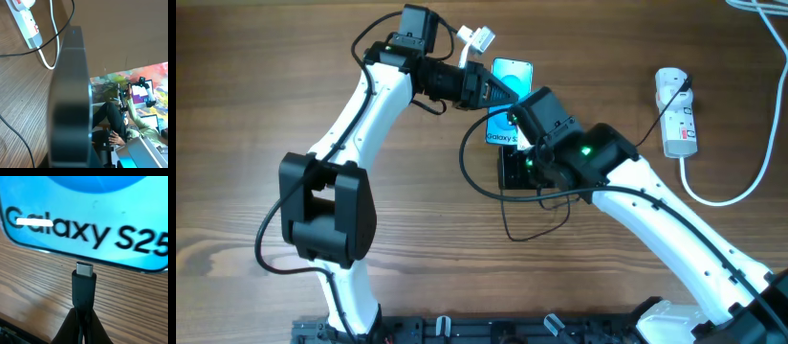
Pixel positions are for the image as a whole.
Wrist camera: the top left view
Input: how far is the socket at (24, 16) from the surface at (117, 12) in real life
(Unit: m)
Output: 0.48 metres
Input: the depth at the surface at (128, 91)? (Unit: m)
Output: 2.44 metres
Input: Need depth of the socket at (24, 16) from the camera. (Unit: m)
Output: 0.40 metres
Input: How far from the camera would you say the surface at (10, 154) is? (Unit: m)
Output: 0.32 metres
